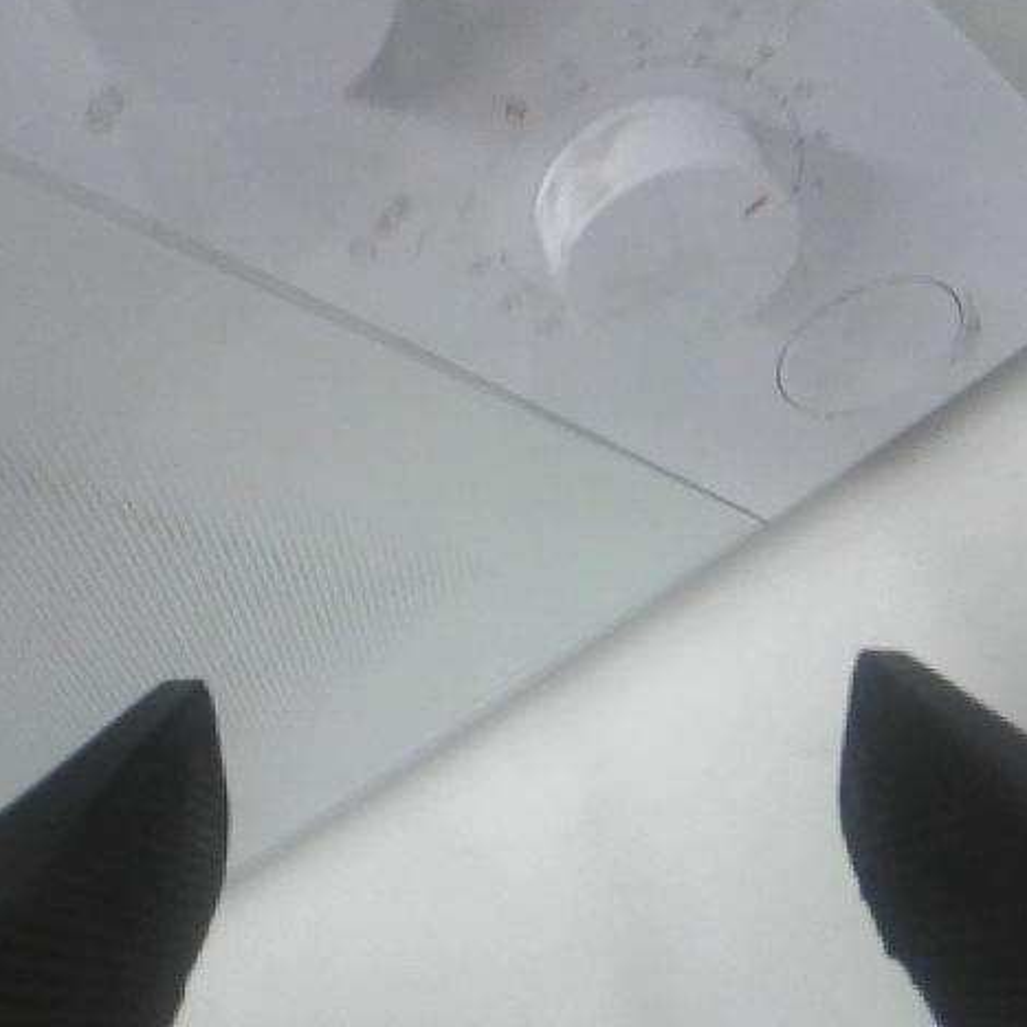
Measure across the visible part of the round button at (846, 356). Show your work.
Real size ≈ 3.4 cm
Opposite edges: (780, 383), (963, 309)
Apparent size = √((963 - 780)² + (383 - 309)²) = 197 px
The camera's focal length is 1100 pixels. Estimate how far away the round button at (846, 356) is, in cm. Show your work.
Distance from the camera = focal length · real size / apparent size = 1100 · 3.4 / 197 = 19.0 cm
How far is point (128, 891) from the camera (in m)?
0.103
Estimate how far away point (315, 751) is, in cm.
27.3
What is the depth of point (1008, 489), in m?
0.226
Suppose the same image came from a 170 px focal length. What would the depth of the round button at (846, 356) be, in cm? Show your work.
Distance from the camera = focal length · real size / apparent size = 170 · 3.4 / 197 = 2.9 cm
